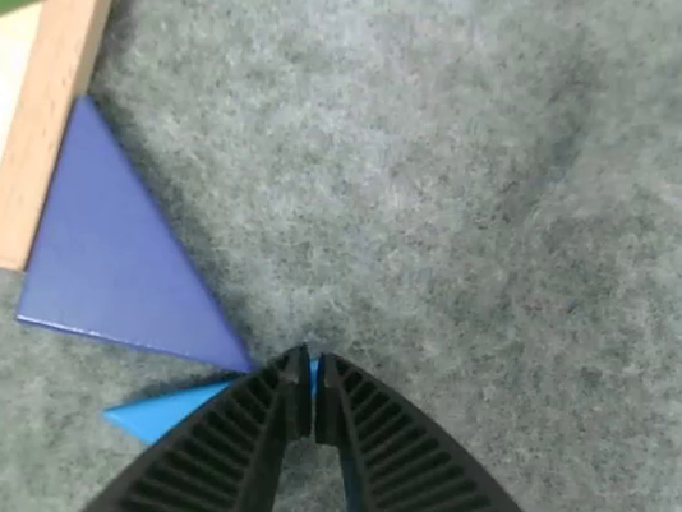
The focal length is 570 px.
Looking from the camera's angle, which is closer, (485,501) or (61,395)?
(485,501)

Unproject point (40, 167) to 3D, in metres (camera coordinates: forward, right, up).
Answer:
(0.117, -0.059, 0.017)

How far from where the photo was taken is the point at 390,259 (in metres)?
0.135

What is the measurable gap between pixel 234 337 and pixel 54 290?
36 millimetres

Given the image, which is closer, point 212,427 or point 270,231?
point 212,427

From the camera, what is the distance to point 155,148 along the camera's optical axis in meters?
0.129

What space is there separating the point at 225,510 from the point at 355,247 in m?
0.066

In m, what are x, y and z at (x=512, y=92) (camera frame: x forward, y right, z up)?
(0.139, 0.041, 0.039)

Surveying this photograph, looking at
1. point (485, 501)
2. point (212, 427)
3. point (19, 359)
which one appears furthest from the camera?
point (19, 359)

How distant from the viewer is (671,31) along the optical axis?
145 millimetres

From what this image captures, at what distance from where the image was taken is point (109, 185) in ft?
0.390

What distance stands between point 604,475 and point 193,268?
11.1 centimetres

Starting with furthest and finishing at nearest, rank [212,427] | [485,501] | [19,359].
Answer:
[19,359], [212,427], [485,501]

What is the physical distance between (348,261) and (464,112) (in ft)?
0.148

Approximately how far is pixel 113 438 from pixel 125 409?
11 millimetres

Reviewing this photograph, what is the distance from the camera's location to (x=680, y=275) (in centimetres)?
14.4

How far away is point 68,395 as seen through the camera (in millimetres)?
125

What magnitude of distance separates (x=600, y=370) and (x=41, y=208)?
13.1 cm

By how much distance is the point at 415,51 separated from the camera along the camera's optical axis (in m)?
0.137

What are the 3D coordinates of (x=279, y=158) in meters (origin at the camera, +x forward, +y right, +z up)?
(0.132, -0.014, 0.022)

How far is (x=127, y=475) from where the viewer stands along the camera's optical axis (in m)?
0.087

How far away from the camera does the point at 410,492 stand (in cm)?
8.7
